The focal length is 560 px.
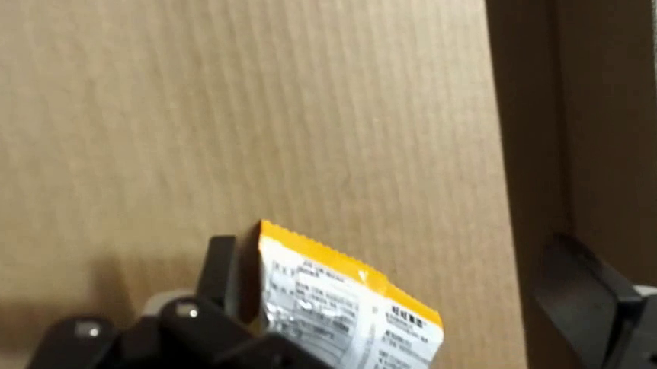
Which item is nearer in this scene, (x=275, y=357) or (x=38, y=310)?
(x=275, y=357)

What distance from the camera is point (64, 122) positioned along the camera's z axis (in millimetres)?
150

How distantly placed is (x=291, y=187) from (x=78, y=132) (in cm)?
6.9

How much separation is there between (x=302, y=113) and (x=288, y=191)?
2.6 cm

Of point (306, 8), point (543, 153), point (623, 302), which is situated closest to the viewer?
point (623, 302)

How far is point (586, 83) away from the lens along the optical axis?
23.6cm

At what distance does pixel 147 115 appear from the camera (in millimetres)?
161

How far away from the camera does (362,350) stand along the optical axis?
7.21 inches

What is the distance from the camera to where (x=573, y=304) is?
146 millimetres

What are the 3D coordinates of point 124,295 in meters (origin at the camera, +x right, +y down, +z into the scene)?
(-0.061, 0.033, 0.162)

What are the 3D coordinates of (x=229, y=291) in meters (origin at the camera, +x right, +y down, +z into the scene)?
(-0.023, 0.025, 0.127)

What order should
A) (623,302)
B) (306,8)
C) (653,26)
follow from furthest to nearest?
(653,26), (306,8), (623,302)

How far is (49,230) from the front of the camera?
0.150 meters

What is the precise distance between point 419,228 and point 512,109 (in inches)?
2.57

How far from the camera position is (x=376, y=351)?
7.32 inches

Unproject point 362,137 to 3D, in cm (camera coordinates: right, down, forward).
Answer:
(1.2, -1.7, 20.1)

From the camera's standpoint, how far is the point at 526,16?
234 millimetres

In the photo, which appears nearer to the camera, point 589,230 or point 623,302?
point 623,302

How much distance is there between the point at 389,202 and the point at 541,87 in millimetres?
89

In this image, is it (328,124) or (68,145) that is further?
(328,124)

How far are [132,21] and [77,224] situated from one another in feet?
0.196

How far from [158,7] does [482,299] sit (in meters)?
0.172

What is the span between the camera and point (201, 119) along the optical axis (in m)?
0.170
